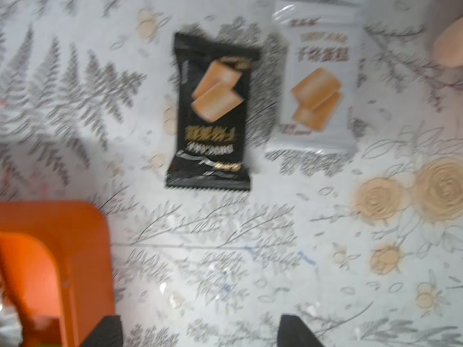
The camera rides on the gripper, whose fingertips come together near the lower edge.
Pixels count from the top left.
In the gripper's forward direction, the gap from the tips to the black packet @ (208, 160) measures 3.5 inches.
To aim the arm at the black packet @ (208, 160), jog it 0.1 inches to the right and 0.8 inches up.
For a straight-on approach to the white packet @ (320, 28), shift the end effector 2.6 inches to the right and 3.4 inches up.
